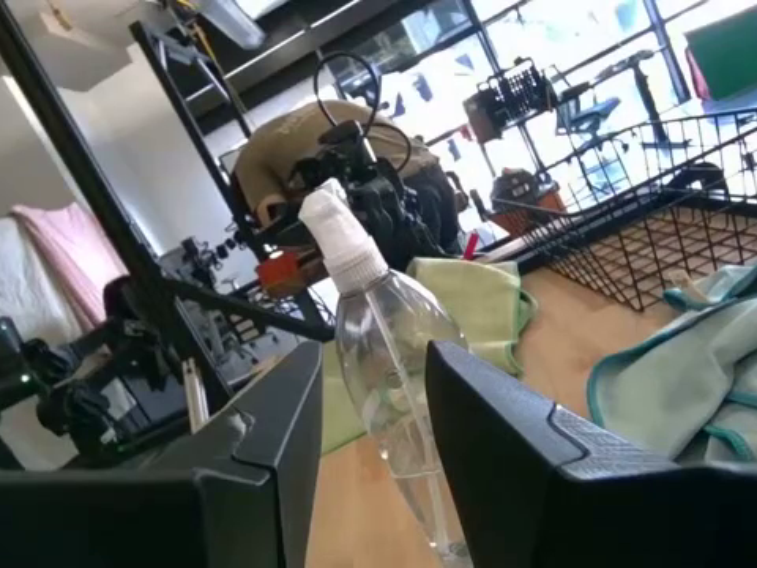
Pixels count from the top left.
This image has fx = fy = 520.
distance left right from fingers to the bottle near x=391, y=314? 1.8 centimetres right
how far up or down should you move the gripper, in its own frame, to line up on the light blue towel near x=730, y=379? 11.6 centimetres down
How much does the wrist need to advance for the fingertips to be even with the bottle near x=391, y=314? 16.2 centimetres
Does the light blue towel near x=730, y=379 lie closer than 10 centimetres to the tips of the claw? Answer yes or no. no
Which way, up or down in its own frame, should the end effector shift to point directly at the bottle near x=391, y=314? down
